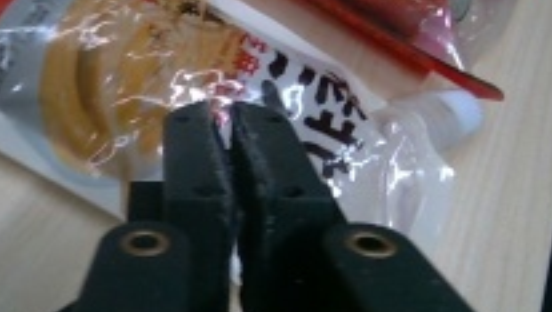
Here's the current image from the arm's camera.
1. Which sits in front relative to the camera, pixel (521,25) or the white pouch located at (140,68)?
The white pouch located at (140,68).
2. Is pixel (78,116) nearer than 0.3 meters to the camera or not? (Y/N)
Y.
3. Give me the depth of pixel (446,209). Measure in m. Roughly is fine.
0.18 meters.
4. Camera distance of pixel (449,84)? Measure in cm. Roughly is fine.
23 centimeters.
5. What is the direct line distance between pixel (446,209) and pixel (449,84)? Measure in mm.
61 millimeters.
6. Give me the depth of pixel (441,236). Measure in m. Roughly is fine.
0.19 meters.
